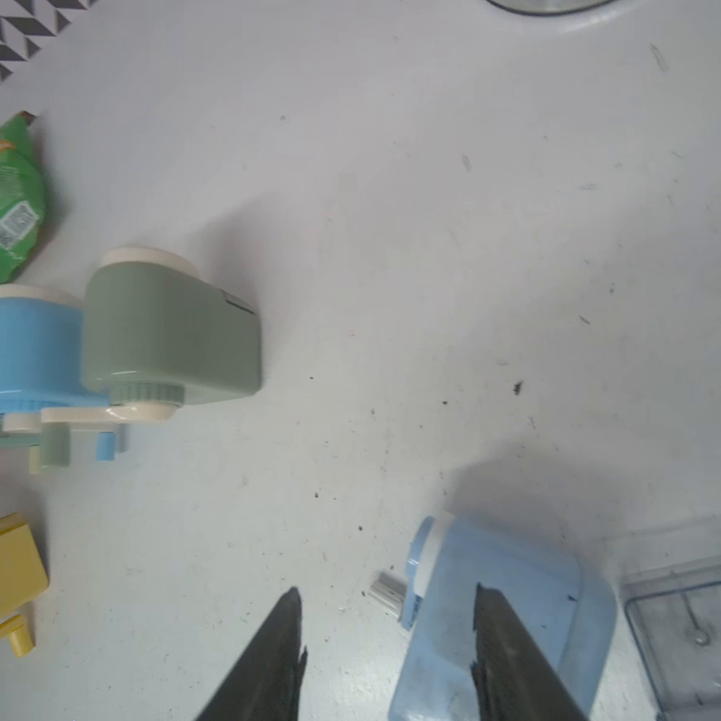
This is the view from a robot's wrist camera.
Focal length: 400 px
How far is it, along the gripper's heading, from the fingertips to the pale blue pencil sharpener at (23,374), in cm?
Approx. 14.1 cm
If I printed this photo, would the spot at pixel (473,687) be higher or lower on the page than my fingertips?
Lower
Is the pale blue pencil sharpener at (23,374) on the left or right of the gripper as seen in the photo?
Left
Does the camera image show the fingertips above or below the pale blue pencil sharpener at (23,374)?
Below
